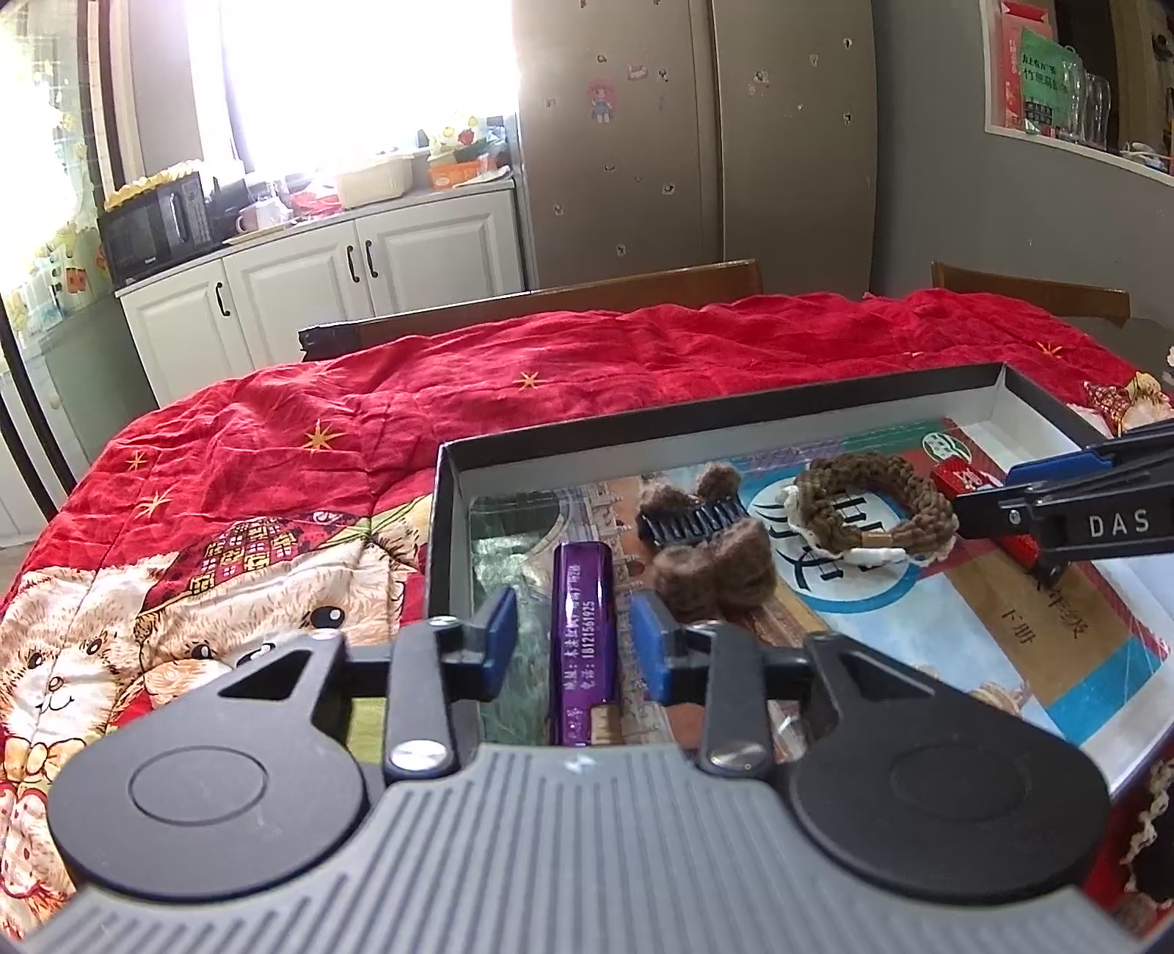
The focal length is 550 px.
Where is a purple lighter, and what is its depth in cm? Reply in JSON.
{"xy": [583, 632], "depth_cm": 16.5}
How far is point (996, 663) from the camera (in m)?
0.14
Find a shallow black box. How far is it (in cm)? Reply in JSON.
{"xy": [706, 418], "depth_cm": 23.7}
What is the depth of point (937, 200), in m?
1.02
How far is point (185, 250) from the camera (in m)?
1.26
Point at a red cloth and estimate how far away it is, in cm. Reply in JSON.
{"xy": [512, 381], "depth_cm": 33.1}
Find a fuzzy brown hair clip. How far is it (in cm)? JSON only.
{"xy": [702, 544], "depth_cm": 17.1}
